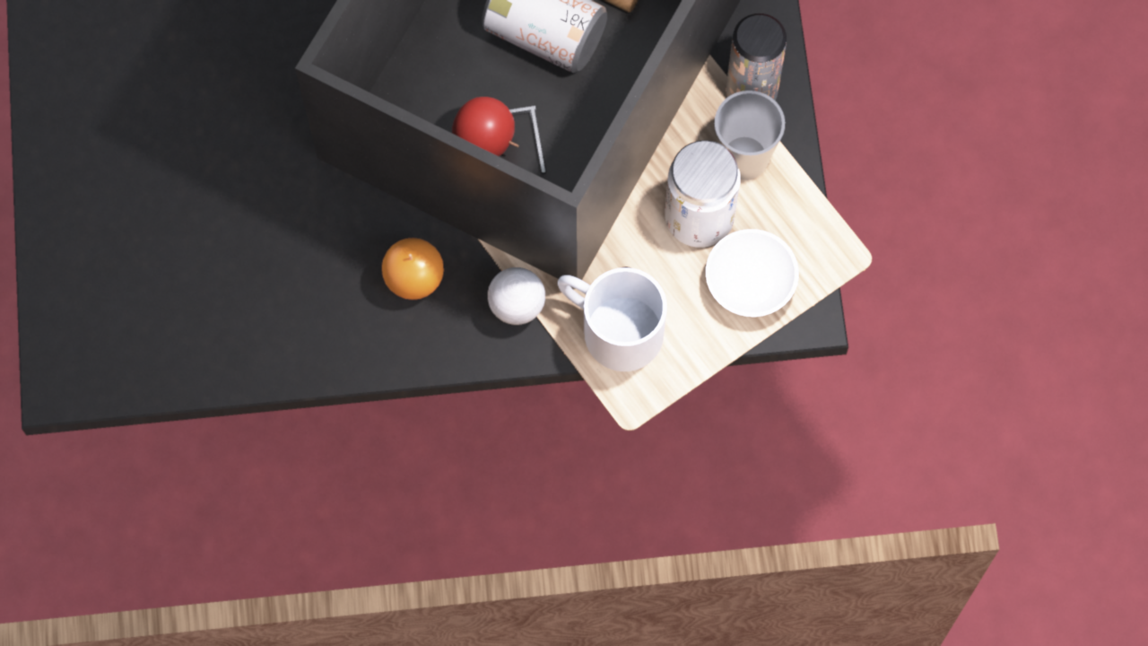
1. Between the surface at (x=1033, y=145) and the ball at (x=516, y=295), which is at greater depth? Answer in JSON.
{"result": "surface at (x=1033, y=145)"}
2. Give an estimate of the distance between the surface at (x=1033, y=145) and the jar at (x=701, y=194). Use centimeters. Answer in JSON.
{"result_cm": 102}
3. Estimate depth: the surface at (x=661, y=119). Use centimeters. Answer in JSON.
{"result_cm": 262}
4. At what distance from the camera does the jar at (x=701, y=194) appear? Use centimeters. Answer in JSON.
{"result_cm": 253}
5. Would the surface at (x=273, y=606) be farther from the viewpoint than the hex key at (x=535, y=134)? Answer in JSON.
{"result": false}
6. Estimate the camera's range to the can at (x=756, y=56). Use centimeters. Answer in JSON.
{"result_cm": 256}
